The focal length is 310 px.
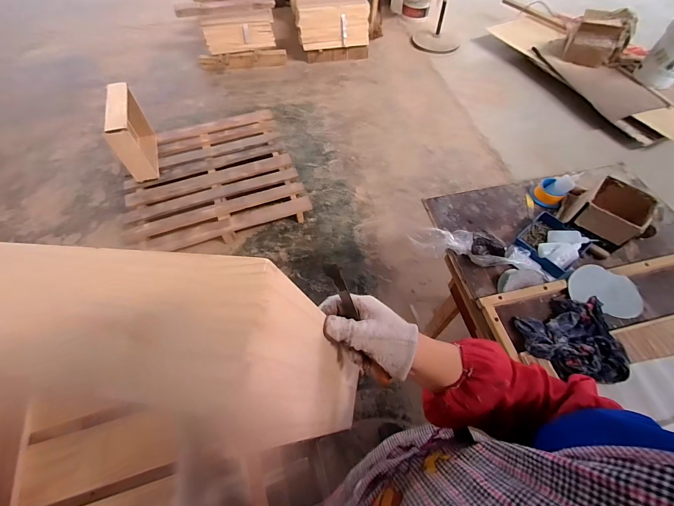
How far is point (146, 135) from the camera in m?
1.88

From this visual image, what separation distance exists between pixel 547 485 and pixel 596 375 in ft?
1.75

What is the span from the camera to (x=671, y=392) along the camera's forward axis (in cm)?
60.1

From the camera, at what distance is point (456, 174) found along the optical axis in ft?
6.74

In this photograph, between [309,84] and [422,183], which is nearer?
[422,183]

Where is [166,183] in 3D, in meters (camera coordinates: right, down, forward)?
(-1.013, -0.417, 1.883)

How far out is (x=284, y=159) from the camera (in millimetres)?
1959

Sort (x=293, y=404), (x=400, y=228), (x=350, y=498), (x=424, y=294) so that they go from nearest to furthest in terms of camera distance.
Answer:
(x=293, y=404) → (x=350, y=498) → (x=424, y=294) → (x=400, y=228)

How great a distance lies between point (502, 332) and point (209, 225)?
4.923 ft

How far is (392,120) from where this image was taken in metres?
2.32

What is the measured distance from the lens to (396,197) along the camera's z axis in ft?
6.45

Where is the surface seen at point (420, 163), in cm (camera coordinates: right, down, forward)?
(52.1, -56.0, 192.8)

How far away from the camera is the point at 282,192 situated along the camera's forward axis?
1.84m

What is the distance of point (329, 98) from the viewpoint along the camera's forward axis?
2.52 m

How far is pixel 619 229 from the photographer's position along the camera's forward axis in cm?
75.3

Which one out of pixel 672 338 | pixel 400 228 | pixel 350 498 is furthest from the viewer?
pixel 400 228

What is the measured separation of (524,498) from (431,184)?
1.83m

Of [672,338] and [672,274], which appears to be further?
[672,274]

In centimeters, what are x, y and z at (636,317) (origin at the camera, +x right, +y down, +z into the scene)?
(68.9, 14.9, 69.6)

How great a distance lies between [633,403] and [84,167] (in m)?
2.74

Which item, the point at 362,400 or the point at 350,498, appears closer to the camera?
the point at 350,498

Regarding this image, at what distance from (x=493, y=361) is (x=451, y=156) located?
2017mm

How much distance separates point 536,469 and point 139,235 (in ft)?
6.03
